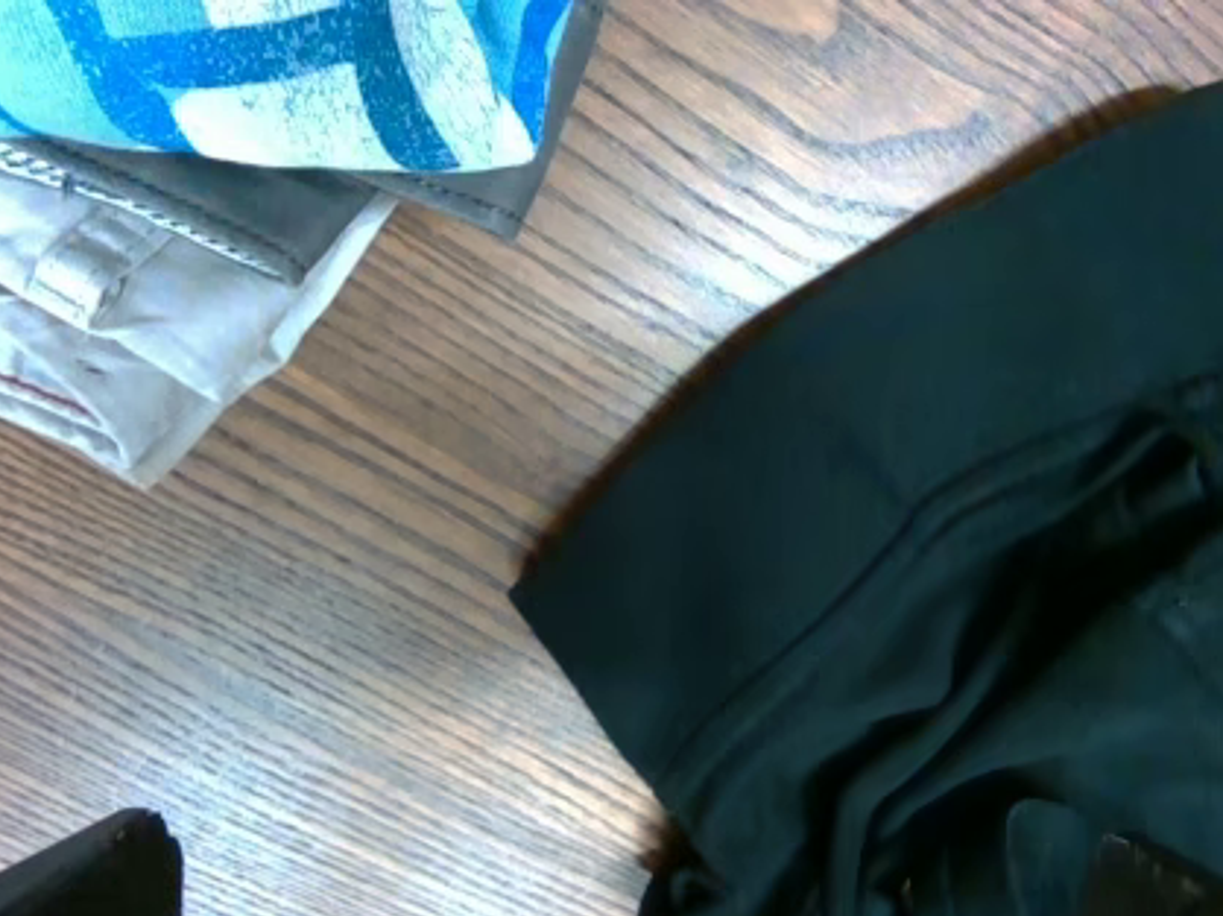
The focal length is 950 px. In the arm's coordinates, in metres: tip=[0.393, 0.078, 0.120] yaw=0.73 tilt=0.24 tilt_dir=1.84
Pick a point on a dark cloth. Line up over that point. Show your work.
Dark cloth: pixel (1031, 580)
Spot straight below the gripper: (573, 555)
Gap right in the picture ≈ 0.102 m
Gap up in the picture ≈ -0.006 m
Picture right, in the arm's axes = (cos(yaw), sin(yaw)) = (cos(0.73), sin(0.73)) = (0.745, 0.667)
Picture up, in the arm's axes = (-sin(yaw), cos(yaw)) = (-0.667, 0.745)
Move = gap right × picture right + gap up × picture up = 0.102 × (0.745, 0.667) + (-0.006) × (-0.667, 0.745) = (0.080, 0.064) m
Goal = tip + move = (0.393, 0.078) + (0.080, 0.064) = (0.473, 0.142) m
Distance to move = √(0.080² + 0.064²) = 0.102 m
Lined up before the move (within 0.02 m)? 0.102 ≥ 0.02, so no
